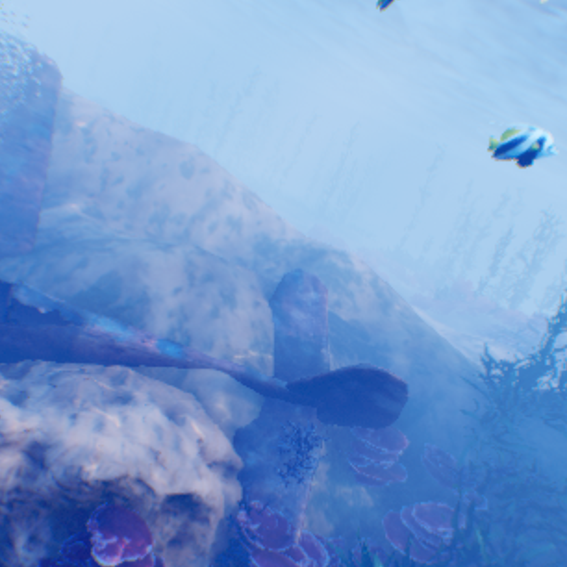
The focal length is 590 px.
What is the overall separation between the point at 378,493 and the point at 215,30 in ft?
261

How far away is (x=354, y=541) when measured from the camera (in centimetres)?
894

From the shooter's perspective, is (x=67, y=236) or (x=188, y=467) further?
(x=67, y=236)

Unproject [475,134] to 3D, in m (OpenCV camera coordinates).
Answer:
(19.23, -14.34, 59.64)

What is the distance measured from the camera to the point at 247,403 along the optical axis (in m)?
9.07

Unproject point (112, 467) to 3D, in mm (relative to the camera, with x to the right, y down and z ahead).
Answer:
(-1826, 2026, 6402)

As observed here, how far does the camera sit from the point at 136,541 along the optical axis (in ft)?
20.2

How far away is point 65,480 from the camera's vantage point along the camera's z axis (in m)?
6.23

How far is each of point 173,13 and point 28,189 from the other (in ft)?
269

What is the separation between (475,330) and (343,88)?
55.2m

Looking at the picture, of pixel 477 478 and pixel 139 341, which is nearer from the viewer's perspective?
pixel 139 341

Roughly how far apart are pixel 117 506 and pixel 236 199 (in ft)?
31.7

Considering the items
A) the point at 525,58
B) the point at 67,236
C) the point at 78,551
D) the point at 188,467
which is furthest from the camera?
the point at 525,58

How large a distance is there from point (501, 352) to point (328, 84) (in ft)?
214

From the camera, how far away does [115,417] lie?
23.7 ft

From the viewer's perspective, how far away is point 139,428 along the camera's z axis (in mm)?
7189

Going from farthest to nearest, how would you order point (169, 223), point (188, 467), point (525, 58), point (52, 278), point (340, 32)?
point (340, 32) > point (525, 58) > point (169, 223) > point (52, 278) > point (188, 467)

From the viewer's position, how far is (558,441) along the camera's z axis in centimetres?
1070

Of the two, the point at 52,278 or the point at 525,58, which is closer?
the point at 52,278

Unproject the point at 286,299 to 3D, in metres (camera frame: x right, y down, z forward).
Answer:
(0.09, 0.35, 10.70)

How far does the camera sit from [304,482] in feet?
28.2

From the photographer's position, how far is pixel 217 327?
9.46 m

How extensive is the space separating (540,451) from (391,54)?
38292mm
